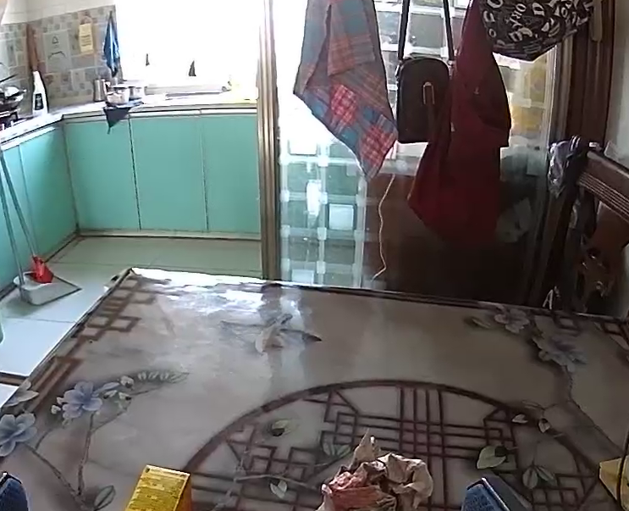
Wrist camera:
the surface at [234, 331] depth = 0.66 metres
the surface at [250, 244] observed depth = 2.83 metres
depth to the surface at [23, 85] = 2.73 metres
camera depth of the surface at [185, 238] = 2.90 metres
the surface at [154, 351] camera range = 0.62 metres
lens-to-surface at [517, 391] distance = 0.57 metres
sensor-to-surface at [308, 178] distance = 1.27 metres
